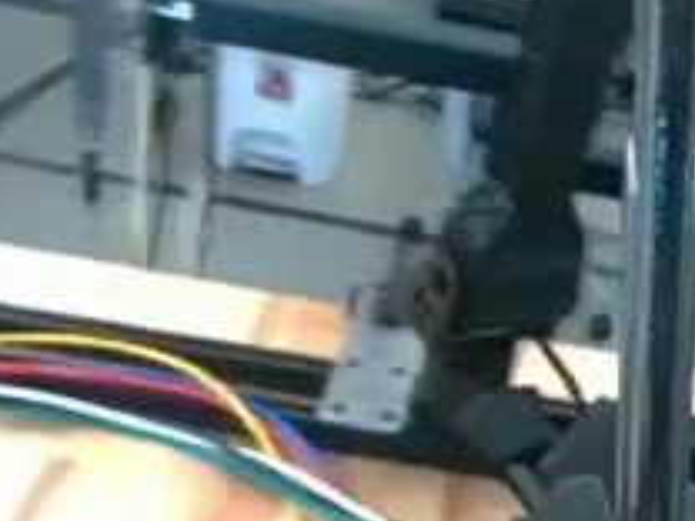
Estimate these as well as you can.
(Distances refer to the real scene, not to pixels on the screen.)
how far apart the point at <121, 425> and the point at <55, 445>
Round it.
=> I get 4 centimeters.
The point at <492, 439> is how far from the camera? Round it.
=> Depth: 42 centimeters.
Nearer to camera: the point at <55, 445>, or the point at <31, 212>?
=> It looks like the point at <55, 445> is nearer.
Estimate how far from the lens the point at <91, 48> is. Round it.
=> The point at <91, 48> sits about 307 centimeters away.
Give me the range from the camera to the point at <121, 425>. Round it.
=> It's about 65 centimeters away.
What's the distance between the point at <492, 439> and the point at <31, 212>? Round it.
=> About 258 centimeters apart.
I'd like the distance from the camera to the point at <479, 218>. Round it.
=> Approximately 58 centimeters.
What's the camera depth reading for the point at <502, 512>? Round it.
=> Close to 62 centimeters.
